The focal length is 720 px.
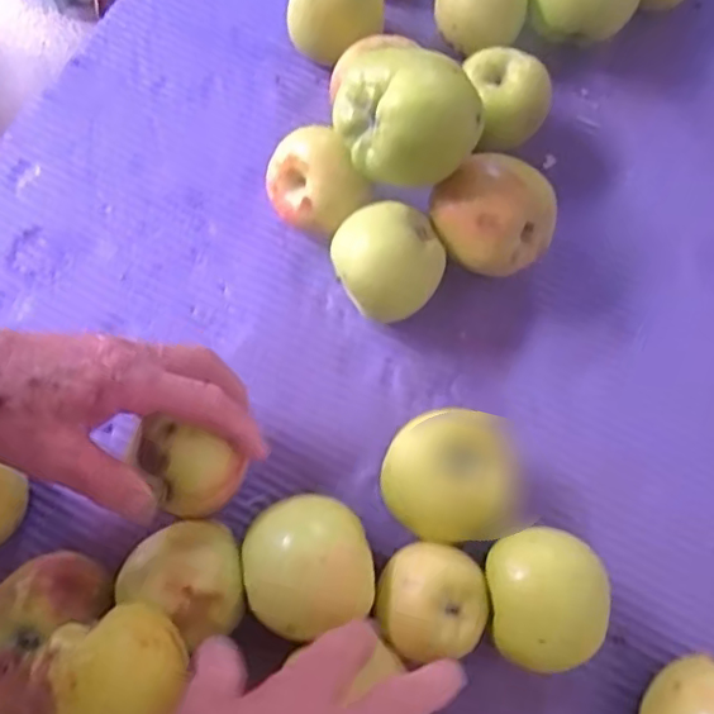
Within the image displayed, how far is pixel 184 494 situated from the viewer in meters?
0.342

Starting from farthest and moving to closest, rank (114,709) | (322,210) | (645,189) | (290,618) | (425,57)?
(645,189) > (322,210) > (425,57) > (290,618) > (114,709)

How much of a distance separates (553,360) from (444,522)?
128 mm

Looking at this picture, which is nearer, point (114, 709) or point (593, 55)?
point (114, 709)

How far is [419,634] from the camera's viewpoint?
0.332m

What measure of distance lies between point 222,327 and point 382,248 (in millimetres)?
112

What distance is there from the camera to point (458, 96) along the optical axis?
0.354m

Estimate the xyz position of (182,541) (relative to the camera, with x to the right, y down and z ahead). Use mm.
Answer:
(-82, 87, 337)

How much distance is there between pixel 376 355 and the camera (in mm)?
421

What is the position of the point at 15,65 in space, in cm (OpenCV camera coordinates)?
(-47.4, -40.5, 99.6)

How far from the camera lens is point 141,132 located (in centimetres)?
47.0

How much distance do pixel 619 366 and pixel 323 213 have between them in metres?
0.198

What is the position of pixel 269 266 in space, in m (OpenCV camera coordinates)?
(-0.054, -0.056, 0.441)

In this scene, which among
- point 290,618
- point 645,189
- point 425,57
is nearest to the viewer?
point 290,618

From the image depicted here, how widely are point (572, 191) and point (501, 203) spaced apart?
99 mm

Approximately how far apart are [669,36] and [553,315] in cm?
22.5

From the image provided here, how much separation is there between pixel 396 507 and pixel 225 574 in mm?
91

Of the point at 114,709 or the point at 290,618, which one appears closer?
the point at 114,709

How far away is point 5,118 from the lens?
0.996 metres

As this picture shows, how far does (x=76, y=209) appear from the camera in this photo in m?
0.448

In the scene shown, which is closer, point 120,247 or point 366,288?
point 366,288

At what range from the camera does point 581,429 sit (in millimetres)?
415

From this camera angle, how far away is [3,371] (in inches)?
11.47
